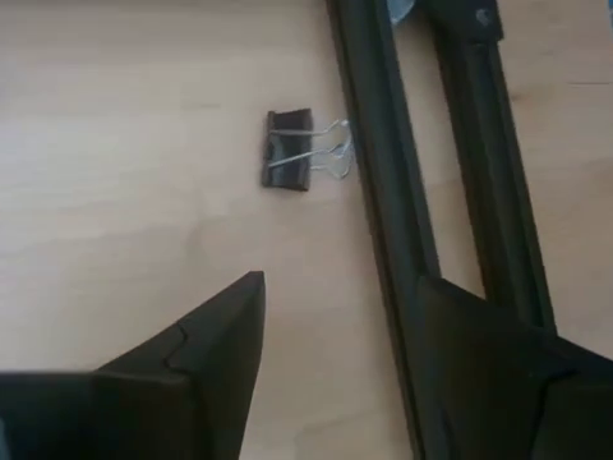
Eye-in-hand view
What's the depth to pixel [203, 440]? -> 6.2 centimeters.
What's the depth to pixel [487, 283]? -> 19.4 centimeters.
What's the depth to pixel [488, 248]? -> 19.0 centimeters.
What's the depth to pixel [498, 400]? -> 6.9 centimeters.
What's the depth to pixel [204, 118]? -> 16.6 centimeters.
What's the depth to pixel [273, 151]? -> 16.9 centimeters.
